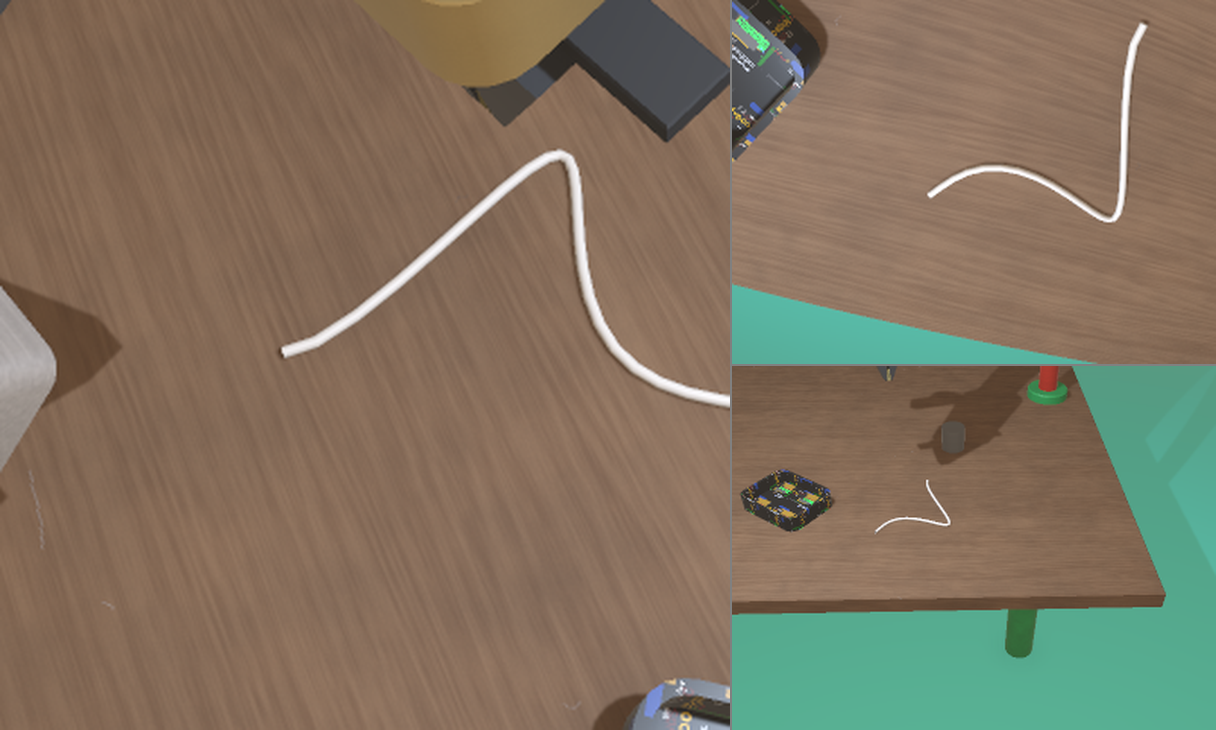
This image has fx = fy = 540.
A string stretched from the point at <1009, 183> to the point at <885, 151> would measure 3.1 inches.
Measured point to point, the point at <842, 165> and the point at <792, 225> are 2.8 inches apart.
Relative to the camera, the point at <792, 225> sits at a depth of 14.6 inches.
